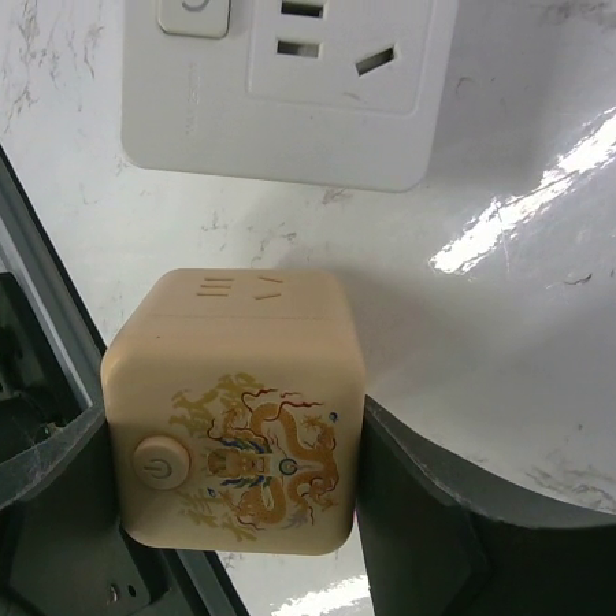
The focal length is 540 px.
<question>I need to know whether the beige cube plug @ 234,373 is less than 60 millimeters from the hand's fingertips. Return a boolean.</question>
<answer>True</answer>
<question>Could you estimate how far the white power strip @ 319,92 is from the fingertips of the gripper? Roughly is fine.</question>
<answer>Approximately 8 centimeters.</answer>
